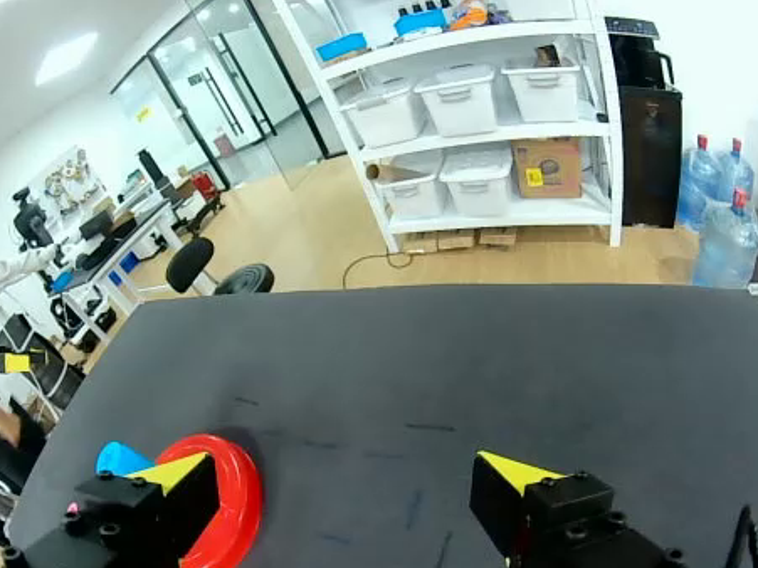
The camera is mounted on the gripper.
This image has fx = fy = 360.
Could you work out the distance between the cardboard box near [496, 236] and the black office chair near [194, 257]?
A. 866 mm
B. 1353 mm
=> B.
